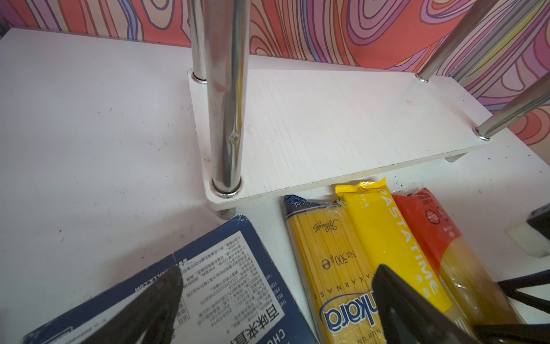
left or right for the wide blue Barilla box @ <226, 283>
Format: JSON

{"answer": "left"}

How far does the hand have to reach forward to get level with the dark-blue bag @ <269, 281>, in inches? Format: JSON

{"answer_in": 1.3}

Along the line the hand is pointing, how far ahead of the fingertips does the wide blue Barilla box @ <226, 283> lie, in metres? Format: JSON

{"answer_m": 0.026}

